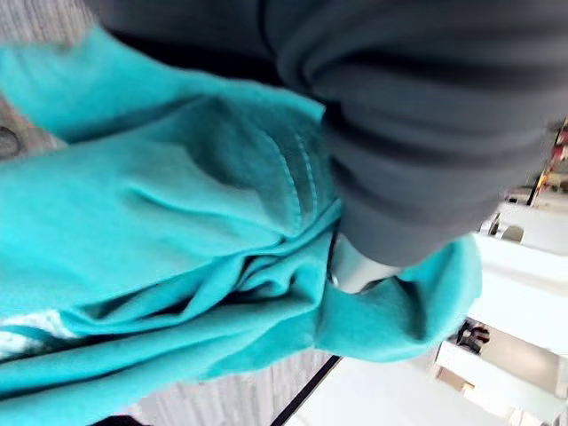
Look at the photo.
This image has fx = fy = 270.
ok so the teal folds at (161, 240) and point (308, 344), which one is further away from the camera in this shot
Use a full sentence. For the teal folds at (161, 240) versus point (308, 344), the deeper object is point (308, 344).
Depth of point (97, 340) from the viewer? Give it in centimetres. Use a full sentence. Point (97, 340) appears at a camera distance of 8.3 centimetres.
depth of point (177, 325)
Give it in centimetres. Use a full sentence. The estimated depth of point (177, 325) from the camera is 8.7 centimetres.
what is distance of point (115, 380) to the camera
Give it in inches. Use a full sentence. From where the picture was taken, point (115, 380) is about 3.3 inches away.
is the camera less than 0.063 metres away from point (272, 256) no
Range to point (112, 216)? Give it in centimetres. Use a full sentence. In this image, the depth of point (112, 216) is roughly 7.3 centimetres.
